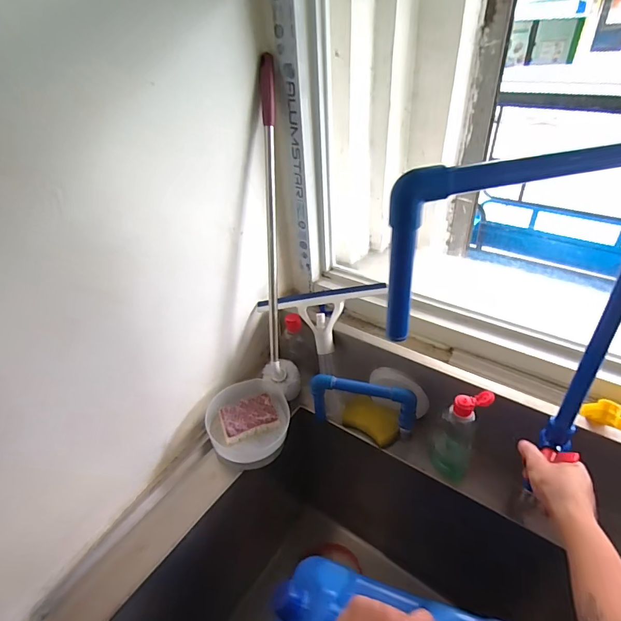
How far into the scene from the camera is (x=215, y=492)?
0.65 meters

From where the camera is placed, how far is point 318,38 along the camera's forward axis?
588 millimetres

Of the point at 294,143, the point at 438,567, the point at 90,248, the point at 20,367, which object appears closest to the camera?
the point at 20,367

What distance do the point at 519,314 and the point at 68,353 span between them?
33.98 inches

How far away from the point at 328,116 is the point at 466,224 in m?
0.53

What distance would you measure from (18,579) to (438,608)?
51.9 cm

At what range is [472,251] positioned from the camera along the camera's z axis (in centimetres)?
174.9

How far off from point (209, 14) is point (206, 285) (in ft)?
1.22

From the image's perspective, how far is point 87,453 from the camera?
55.4 centimetres

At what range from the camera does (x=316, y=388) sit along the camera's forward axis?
0.70 metres

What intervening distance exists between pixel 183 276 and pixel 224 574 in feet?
2.12

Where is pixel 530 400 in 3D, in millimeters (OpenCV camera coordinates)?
(315, 129, 570)

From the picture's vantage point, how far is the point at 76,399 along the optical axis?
51.8cm

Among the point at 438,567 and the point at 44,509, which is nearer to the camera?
the point at 44,509

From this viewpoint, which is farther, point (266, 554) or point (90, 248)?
point (266, 554)

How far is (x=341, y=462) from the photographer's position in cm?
96.3

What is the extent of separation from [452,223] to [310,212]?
48.2cm

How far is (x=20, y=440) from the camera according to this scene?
1.506 feet

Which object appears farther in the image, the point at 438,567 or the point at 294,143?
the point at 438,567

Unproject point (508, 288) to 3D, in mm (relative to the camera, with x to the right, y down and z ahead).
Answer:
(486, -53, 972)

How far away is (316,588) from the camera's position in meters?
0.49

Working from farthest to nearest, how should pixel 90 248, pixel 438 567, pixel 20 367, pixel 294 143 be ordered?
1. pixel 438 567
2. pixel 294 143
3. pixel 90 248
4. pixel 20 367

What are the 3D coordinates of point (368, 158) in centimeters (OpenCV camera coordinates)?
(12.9, -33.7, 87.9)
